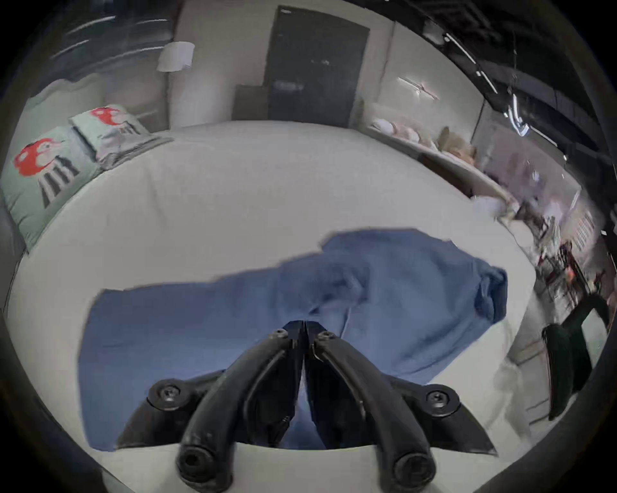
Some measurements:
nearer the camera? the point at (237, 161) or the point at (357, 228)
Comparing the point at (237, 161) with the point at (357, 228), the nearer to the camera is the point at (357, 228).
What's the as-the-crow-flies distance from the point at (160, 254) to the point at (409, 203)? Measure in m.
Taking depth into account, the point at (160, 254) and the point at (409, 203) are 0.443 meters apart.
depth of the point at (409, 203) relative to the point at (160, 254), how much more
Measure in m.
Relative to the point at (160, 254), the point at (409, 203) is further back by 0.188 meters.
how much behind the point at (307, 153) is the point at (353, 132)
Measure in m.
Compared with the point at (307, 153), the point at (353, 132) is farther from the lens by 0.661 meters.
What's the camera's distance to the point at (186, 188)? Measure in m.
The point at (186, 188) lies at roughly 0.268 meters from the camera.
